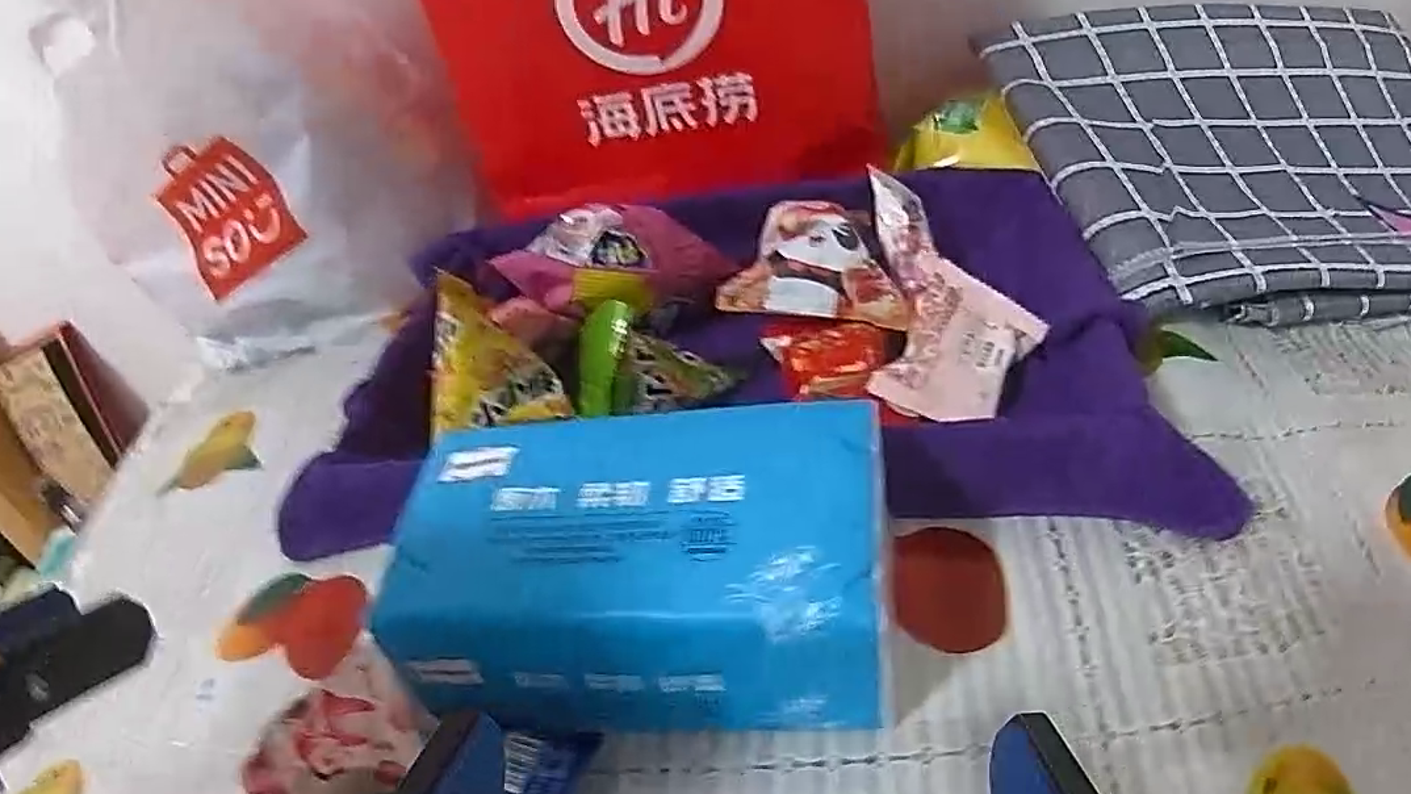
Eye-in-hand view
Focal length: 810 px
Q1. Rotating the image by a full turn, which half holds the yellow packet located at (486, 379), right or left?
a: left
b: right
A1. a

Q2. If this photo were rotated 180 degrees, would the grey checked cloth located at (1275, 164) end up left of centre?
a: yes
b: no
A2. a

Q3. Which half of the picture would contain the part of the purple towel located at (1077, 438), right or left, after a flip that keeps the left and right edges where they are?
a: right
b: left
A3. a

